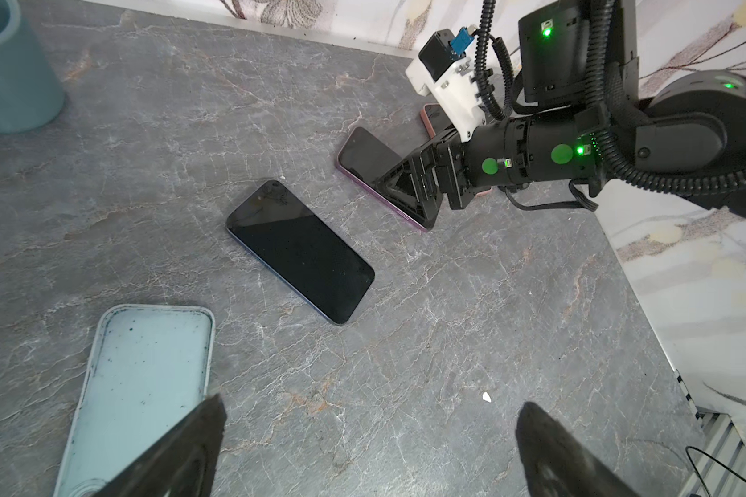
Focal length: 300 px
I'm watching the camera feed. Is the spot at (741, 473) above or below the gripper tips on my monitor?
below
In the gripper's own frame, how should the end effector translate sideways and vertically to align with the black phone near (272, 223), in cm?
9.2 centimeters left, 2.7 centimeters down
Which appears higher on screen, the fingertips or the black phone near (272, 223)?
the black phone near (272, 223)
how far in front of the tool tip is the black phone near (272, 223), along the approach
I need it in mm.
209 millimeters
